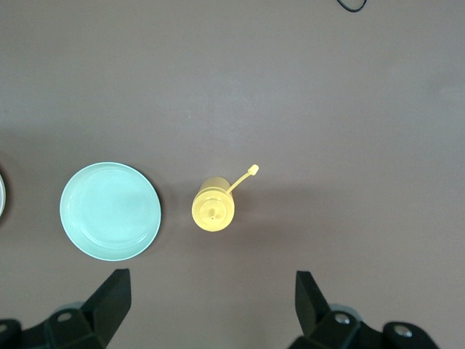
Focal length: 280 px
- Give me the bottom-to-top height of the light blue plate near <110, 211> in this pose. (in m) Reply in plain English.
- I'd say 0.022 meters.
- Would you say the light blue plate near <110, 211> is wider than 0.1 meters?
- Yep.
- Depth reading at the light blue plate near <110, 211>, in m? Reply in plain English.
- Roughly 0.567 meters.
